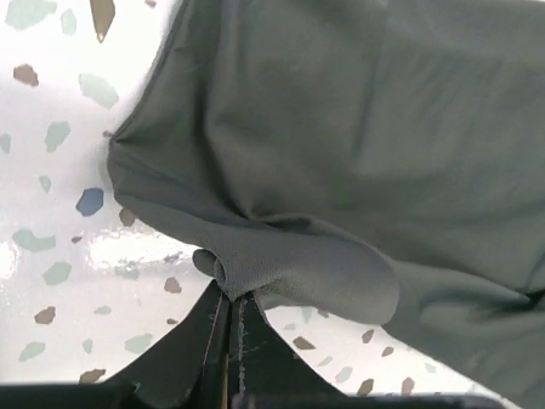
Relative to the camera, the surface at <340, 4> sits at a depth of 25.0 centimetres.
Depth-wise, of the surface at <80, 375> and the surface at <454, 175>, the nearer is the surface at <80, 375>.
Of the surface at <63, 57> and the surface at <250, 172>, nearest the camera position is the surface at <63, 57>.
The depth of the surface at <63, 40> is 21.5 centimetres.
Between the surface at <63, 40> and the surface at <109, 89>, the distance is 2.9 centimetres.
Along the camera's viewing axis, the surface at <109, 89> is 22.8 centimetres out.
